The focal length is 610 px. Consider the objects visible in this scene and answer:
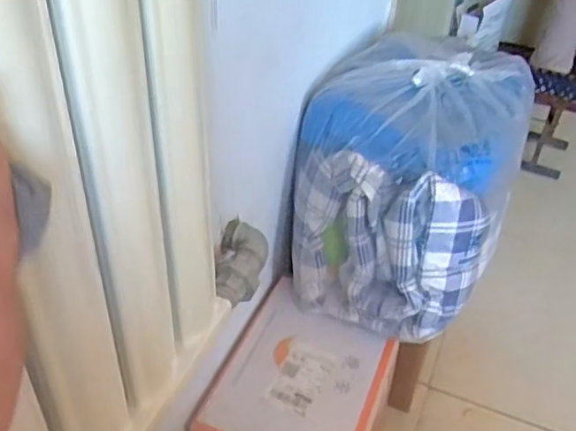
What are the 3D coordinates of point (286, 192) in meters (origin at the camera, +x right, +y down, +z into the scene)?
(-0.003, -0.037, 0.953)

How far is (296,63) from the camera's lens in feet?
2.818

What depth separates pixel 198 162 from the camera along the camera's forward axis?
551 millimetres

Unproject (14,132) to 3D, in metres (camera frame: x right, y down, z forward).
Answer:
(-0.148, -0.045, 0.331)

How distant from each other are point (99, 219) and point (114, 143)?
0.059 m

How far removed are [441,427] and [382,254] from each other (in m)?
0.505

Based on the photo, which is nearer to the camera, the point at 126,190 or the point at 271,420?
the point at 126,190

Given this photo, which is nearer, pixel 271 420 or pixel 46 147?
pixel 46 147

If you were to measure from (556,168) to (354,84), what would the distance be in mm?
1071

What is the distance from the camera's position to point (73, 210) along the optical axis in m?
0.407

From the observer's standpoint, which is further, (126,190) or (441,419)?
(441,419)

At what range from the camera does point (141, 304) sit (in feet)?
1.750

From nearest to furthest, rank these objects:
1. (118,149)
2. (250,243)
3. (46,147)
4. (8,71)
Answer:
(8,71)
(46,147)
(118,149)
(250,243)

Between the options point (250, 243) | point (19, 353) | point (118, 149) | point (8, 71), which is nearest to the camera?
point (19, 353)

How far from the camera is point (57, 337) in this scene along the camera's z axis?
0.433 m

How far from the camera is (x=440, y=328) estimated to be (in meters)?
0.901

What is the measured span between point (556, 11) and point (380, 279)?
120.0 cm

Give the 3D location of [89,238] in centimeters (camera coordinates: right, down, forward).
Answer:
(-14.1, 1.7, 43.6)

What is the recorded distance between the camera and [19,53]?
32.2 cm

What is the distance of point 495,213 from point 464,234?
0.239ft

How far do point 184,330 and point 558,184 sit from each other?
140.6 centimetres

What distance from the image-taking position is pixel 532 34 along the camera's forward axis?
1.823 meters

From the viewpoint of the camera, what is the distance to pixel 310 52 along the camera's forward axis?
876 mm
